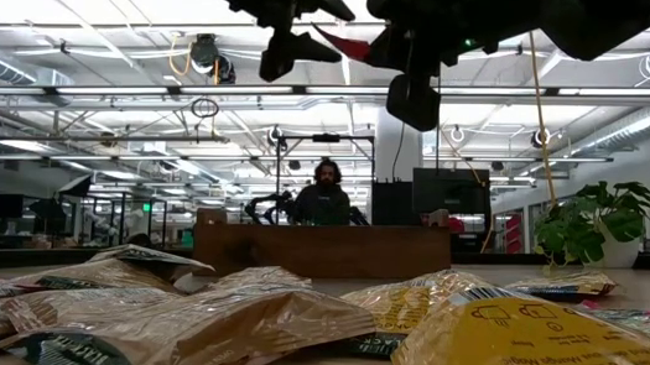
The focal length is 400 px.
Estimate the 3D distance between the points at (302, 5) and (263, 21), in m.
0.079
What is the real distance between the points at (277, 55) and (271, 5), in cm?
5.4
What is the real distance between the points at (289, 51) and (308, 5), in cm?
9.4
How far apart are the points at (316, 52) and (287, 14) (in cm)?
5.5
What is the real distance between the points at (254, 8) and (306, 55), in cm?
7.6
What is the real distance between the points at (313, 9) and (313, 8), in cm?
0.2
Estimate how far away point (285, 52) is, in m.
0.477
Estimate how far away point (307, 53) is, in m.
0.474
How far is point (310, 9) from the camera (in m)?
0.530
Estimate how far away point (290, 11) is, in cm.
47.0
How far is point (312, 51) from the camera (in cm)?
47.5
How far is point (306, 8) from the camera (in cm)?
52.5
